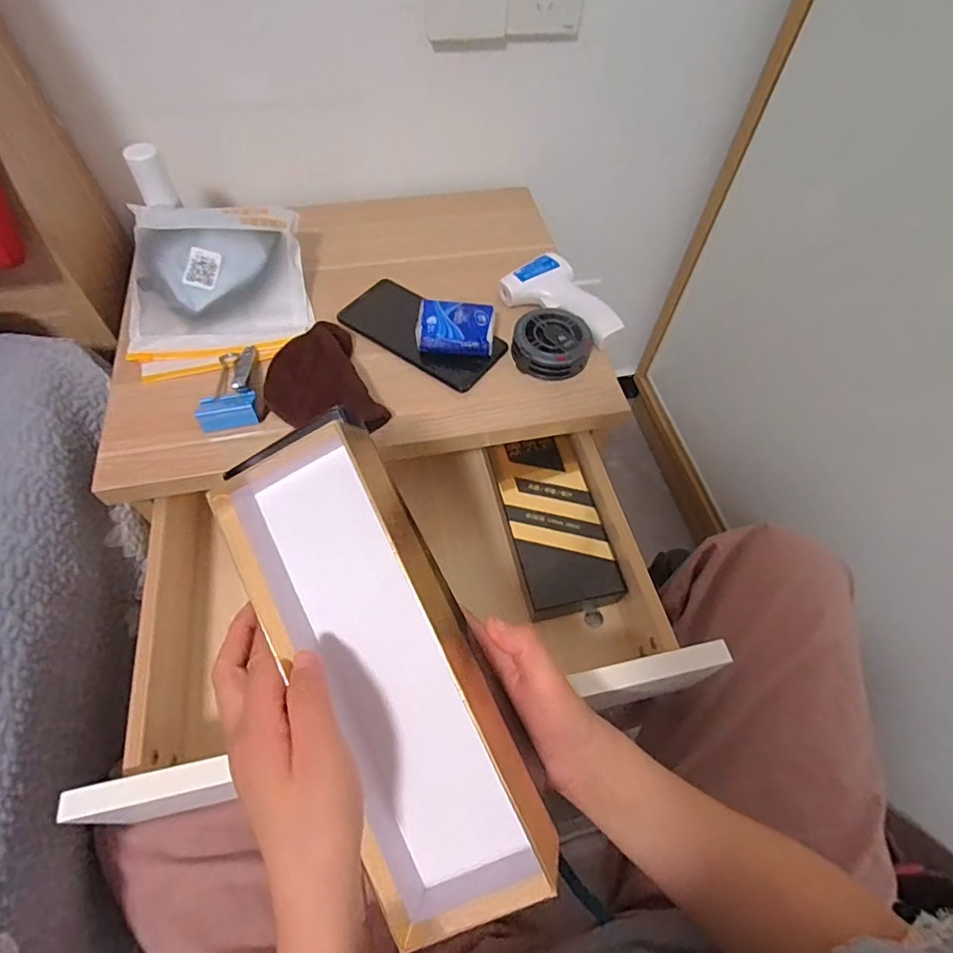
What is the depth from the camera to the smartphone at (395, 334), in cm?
57.4
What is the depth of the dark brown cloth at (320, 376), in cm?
51.5
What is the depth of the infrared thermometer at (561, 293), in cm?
58.3
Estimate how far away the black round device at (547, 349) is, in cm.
57.0
